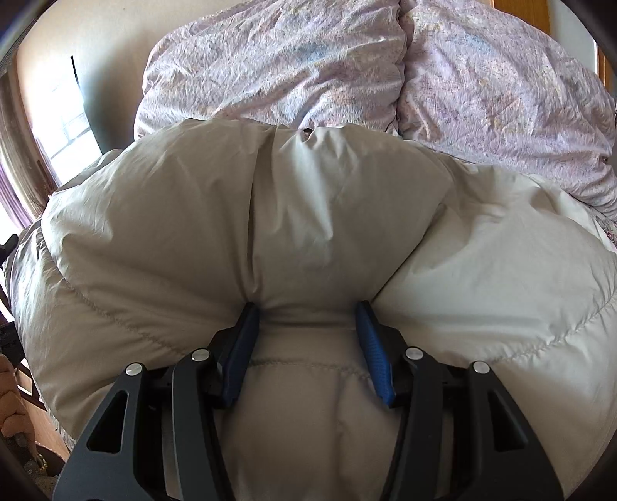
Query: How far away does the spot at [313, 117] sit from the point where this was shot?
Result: 32.3 cm
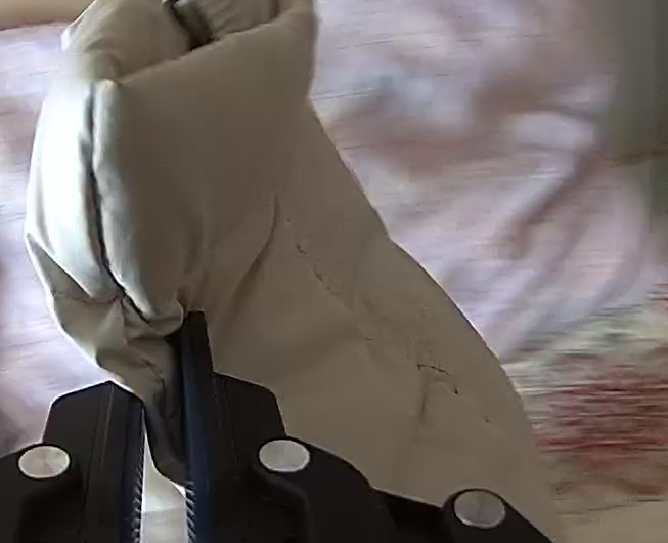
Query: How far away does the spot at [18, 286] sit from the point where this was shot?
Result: 43.2 cm
